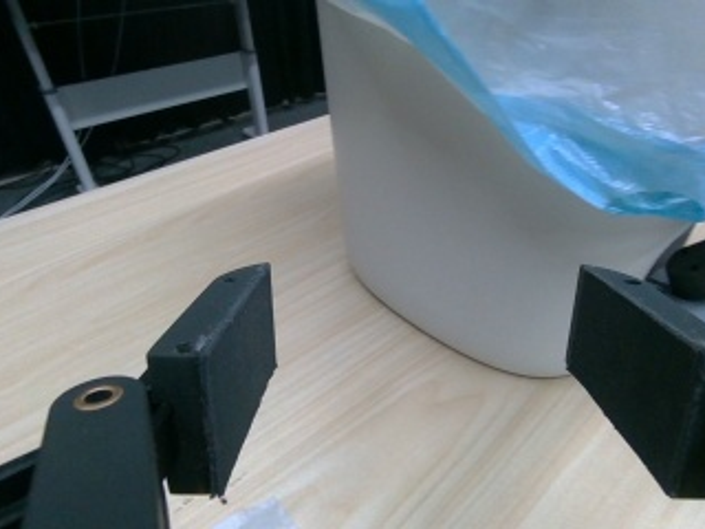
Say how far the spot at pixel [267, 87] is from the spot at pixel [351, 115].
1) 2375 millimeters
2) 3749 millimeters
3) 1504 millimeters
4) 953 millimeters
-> 1)
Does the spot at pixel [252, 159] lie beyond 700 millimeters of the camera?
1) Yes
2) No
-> 2)
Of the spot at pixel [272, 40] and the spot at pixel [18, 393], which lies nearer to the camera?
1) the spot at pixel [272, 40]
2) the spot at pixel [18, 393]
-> 2)
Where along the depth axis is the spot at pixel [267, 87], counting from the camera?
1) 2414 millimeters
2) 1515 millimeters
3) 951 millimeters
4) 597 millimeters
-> 1)
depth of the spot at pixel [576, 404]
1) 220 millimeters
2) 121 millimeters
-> 1)
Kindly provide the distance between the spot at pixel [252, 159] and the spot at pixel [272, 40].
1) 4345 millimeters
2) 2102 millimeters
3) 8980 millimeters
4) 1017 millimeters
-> 2)
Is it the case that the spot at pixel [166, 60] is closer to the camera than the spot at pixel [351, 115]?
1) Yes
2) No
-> 2)
